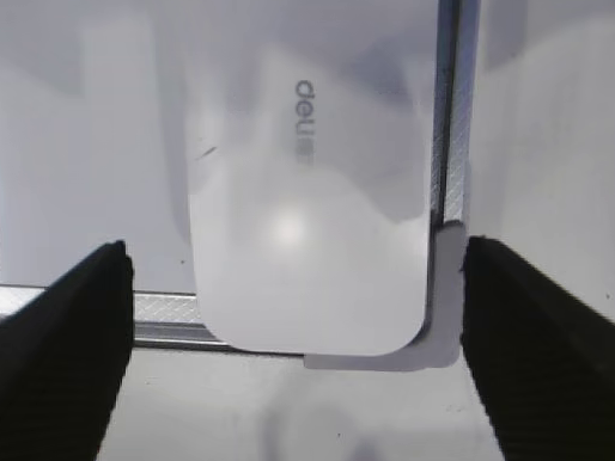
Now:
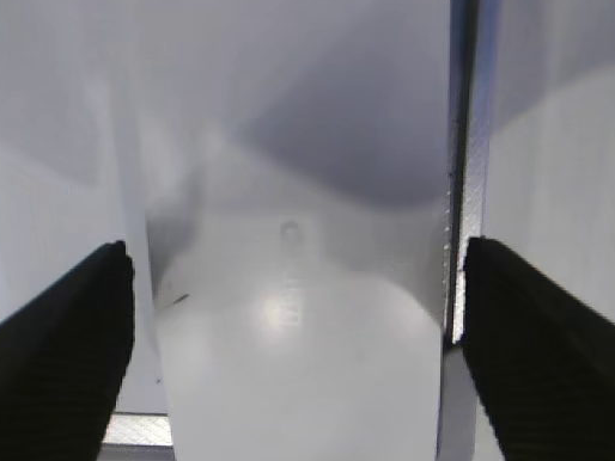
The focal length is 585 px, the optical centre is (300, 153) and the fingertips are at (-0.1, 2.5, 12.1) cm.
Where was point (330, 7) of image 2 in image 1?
out of view
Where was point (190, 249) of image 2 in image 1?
[215, 100]
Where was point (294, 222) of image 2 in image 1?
[307, 81]
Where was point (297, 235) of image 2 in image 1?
[309, 89]
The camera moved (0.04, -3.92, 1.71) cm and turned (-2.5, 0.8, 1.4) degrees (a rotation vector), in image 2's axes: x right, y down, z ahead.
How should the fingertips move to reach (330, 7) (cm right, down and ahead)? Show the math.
Same point in image 1: out of view, so can't triangulate
Estimated depth ≈ 11.1 cm
Right of the camera = (x - centre x) · depth / focal length = (330 - 300) · 11.1 / 585 = 0.6 cm
Down from the camera = (y - centre y) · depth / focal length = (7 - 153) · 11.1 / 585 = -2.8 cm
Offset = (right, down, depth) - fingertips = (0.6, -2.8, 11.1) - (-0.1, 2.5, 12.1) = (0.7, -5.3, -1.0) cm
Would closing now pinch that exact spot? no
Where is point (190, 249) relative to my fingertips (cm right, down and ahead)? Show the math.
Same point in image 1: (215, 100)
Lens distortion: small
With the camera's turn undone = (215, 100) rotated by (2.5, -0.8, -1.4) degrees = (205, 76)
Parallax in y = 76 - 249 = -173 px
Pixels from centre = 76 - 153 = -77 px
Depth = (focal length · move down - pixels from centre · move ahead) / parallax = (585 · (-3.92) - (-77) · 1.71) / (-173) = (-2293.2 - (-131.67)) / (-173) = -2161.53 / (-173) = 12.5 cm
Right of the camera = (x - centre x) · depth / focal length = (190 - 300) · 12.5 / 585 = -2.4 cm
Down from the camera = (y - centre y) · depth / focal length = (249 - 153) · 12.5 / 585 = 2.1 cm
Offset = (right, down, depth) - fingertips = (-2.4, 2.1, 12.5) - (-0.1, 2.5, 12.1) = (-2.3, -0.4, 0.4) cm
Would closing now pinch that exact spot? maybe
